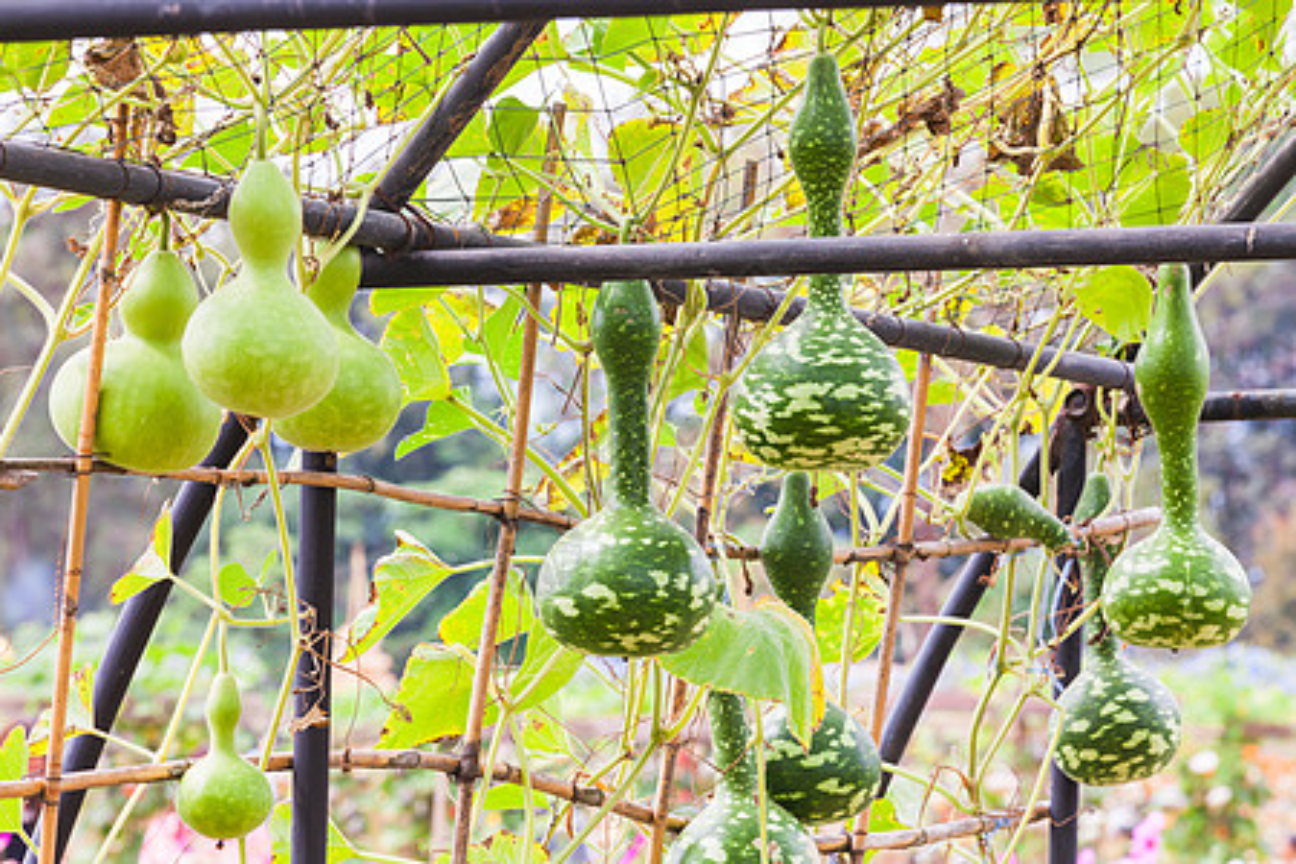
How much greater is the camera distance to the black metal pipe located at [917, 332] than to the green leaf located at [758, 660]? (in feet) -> 1.5 feet
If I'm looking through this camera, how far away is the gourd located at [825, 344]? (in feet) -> 6.2 feet
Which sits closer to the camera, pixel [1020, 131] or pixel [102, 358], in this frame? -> pixel [102, 358]
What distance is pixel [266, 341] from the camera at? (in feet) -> 4.7 feet
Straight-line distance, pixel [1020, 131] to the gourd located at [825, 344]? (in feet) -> 2.1 feet
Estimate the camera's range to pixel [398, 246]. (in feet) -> 6.1 feet
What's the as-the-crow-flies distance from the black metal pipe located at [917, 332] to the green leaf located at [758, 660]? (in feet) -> 1.9 feet
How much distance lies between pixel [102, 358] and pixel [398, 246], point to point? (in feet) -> 1.1 feet
